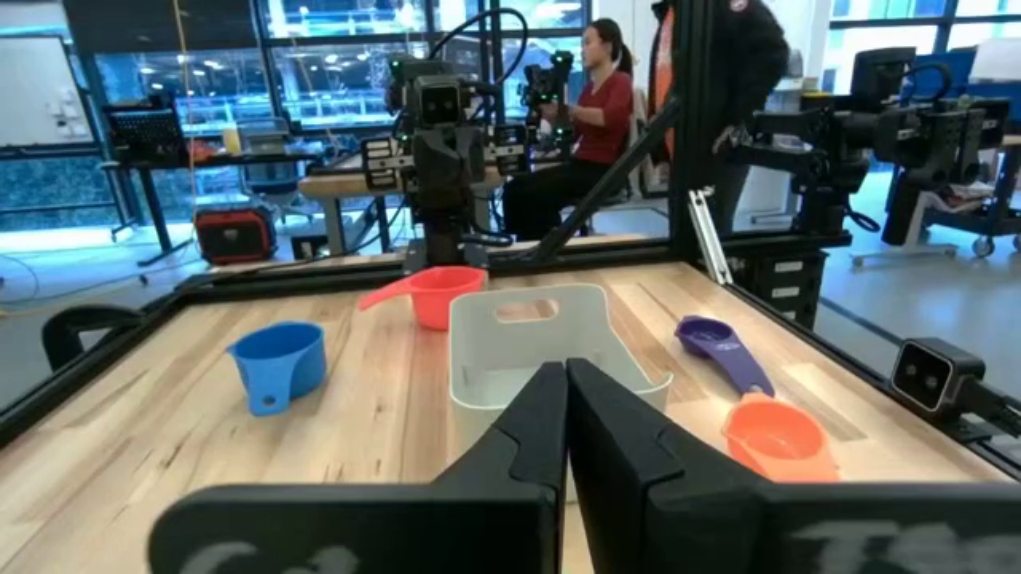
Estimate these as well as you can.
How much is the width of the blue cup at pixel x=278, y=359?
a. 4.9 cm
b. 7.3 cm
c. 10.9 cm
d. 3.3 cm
b. 7.3 cm
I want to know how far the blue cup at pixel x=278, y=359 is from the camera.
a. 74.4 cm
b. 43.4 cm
b. 43.4 cm
